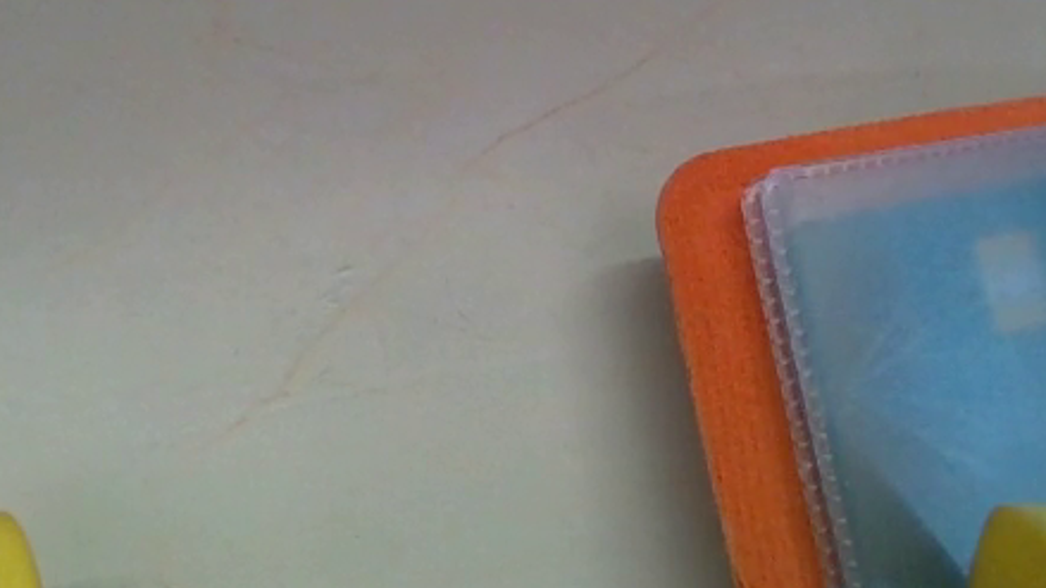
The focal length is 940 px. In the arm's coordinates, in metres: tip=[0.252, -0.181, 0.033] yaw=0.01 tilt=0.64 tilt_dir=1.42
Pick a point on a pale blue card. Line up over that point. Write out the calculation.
Pale blue card: pixel (1009, 332)
Spot straight below the gripper: (483, 531)
Gap right in the image ≈ 0.055 m
Gap up in the image ≈ 0.022 m
Image right, in the arm's axes = (cos(yaw), sin(yaw)) = (cos(0.01), sin(0.01)) = (1.000, 0.010)
Image up, in the arm's axes = (-sin(yaw), cos(yaw)) = (-0.010, 1.000)
Move = gap right × image right + gap up × image up = 0.055 × (1.000, 0.010) + 0.022 × (-0.010, 1.000) = (0.055, 0.023) m
Target = tip + move = (0.252, -0.181) + (0.055, 0.023) = (0.307, -0.158) m
Length of the move = √(0.055² + 0.023²) = 0.060 m
Lined up before the move (within 0.02 m)? 0.060 ≥ 0.02, so no
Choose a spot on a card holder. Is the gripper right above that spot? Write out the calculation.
Card holder: pixel (735, 427)
Spot straight below the gripper: (483, 531)
Gap right in the image ≈ 0.025 m
Gap up in the image ≈ 0.013 m
Image right, in the arm's axes = (cos(yaw), sin(yaw)) = (cos(0.01), sin(0.01)) = (1.000, 0.010)
Image up, in the arm's axes = (-sin(yaw), cos(yaw)) = (-0.010, 1.000)
Move = gap right × image right + gap up × image up = 0.025 × (1.000, 0.010) + 0.013 × (-0.010, 1.000) = (0.025, 0.013) m
Target = tip + move = (0.252, -0.181) + (0.025, 0.013) = (0.277, -0.168) m
Length of the move = √(0.025² + 0.013²) = 0.028 m
Lined up (within 0.02 m)? 0.028 ≥ 0.02, so no
